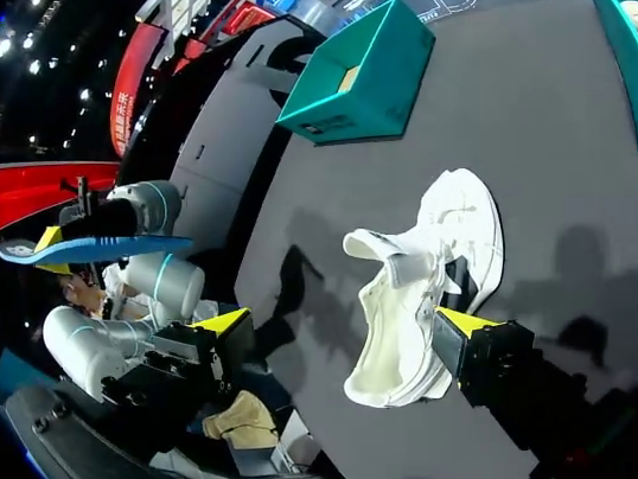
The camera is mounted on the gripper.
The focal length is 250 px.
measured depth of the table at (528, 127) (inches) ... 8.6
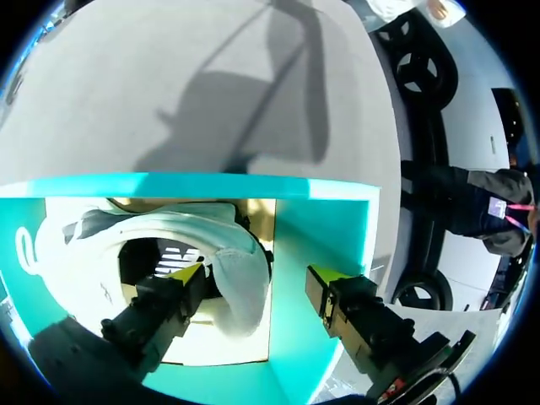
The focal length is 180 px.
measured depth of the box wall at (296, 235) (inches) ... 6.0
